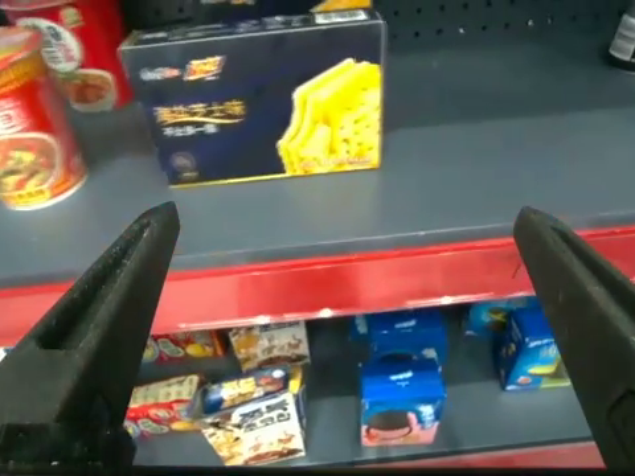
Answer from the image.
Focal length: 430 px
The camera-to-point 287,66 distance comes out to 27.1 cm.
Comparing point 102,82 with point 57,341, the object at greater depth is point 102,82.
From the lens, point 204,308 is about 27.2 cm away.
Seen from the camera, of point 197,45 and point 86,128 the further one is point 86,128.
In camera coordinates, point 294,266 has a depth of 26.8 cm.
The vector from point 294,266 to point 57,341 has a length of 19.1 cm.
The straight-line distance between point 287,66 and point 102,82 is 22.7 cm.
